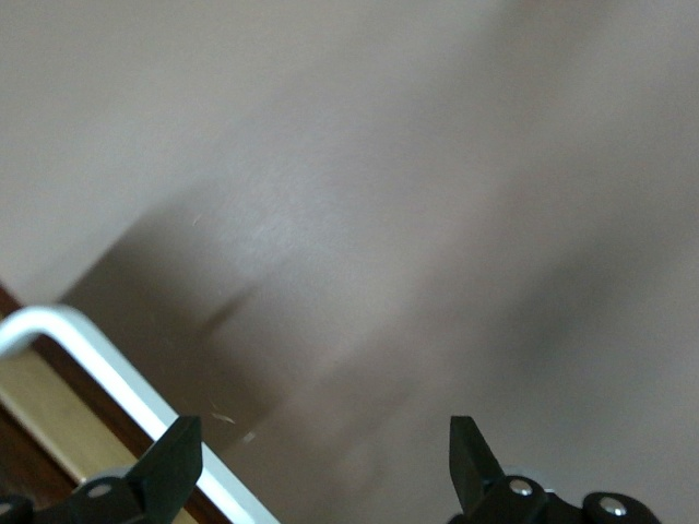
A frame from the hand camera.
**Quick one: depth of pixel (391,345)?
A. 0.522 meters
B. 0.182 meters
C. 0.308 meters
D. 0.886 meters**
C

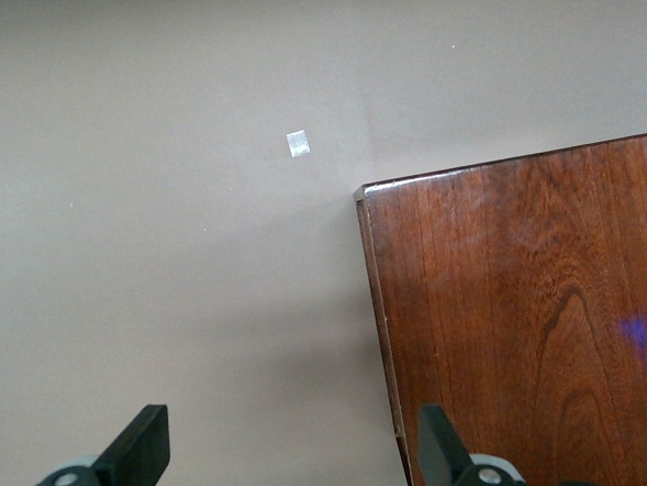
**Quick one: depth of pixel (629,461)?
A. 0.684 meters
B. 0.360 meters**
B

